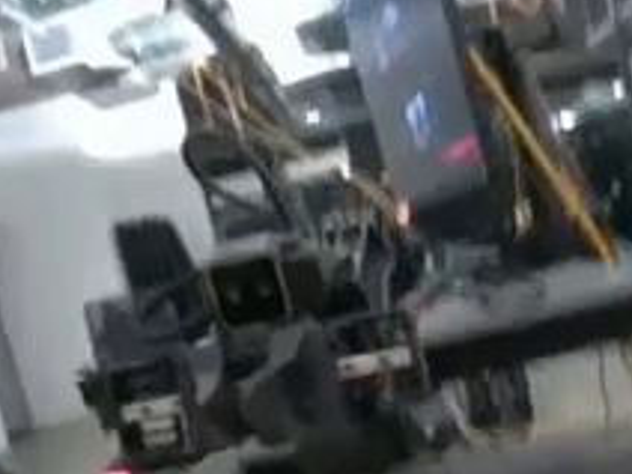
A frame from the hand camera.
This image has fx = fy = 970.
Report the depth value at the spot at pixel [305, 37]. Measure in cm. Around 459.9 cm
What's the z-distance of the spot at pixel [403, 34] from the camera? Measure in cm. Around 122.5 cm
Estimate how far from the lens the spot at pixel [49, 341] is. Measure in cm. Around 534.7 cm
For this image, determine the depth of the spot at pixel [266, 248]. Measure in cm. Around 56.0 cm
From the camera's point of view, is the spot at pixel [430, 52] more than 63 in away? No
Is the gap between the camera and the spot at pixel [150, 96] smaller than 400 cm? No
